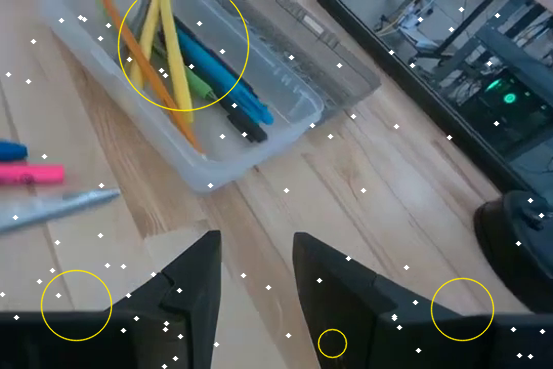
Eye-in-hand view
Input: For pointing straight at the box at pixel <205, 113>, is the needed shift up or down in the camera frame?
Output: up
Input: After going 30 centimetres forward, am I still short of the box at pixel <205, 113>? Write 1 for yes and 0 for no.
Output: 0
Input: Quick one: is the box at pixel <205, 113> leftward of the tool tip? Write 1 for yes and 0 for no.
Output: 1
